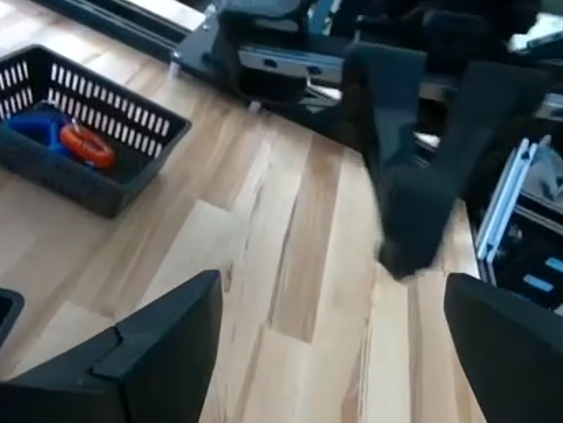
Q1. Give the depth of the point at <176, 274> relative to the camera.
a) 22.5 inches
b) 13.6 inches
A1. b) 13.6 inches

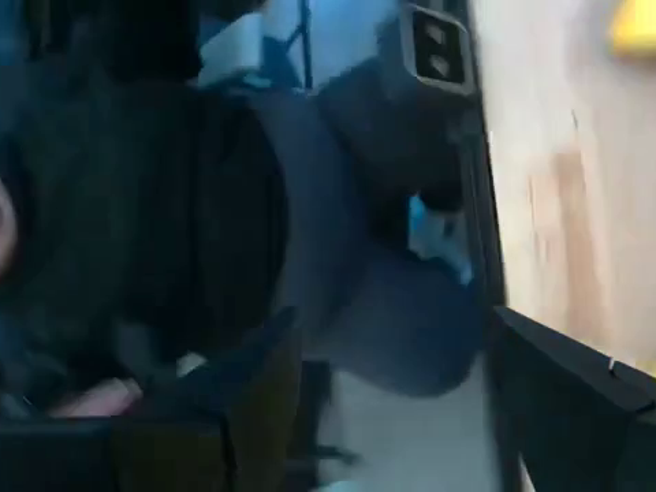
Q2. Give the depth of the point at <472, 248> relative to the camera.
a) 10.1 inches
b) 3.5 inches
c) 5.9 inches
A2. a) 10.1 inches

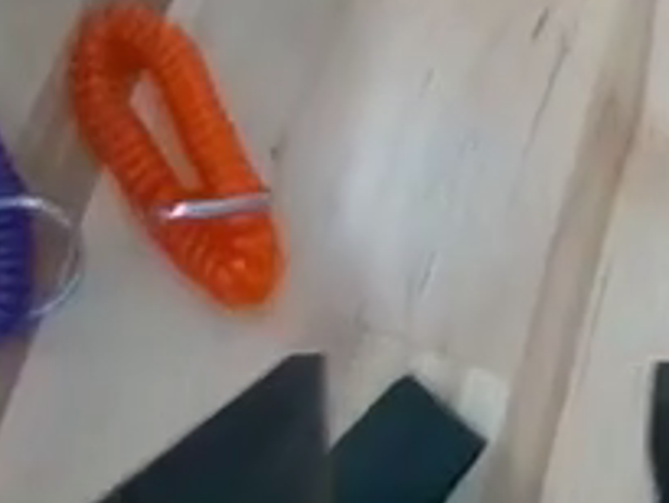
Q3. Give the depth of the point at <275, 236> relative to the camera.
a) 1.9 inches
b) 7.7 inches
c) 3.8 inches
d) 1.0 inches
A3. b) 7.7 inches

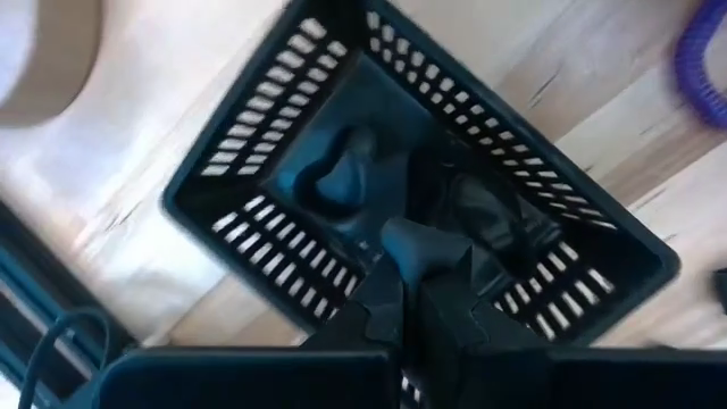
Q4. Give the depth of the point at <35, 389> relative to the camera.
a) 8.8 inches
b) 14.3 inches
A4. a) 8.8 inches

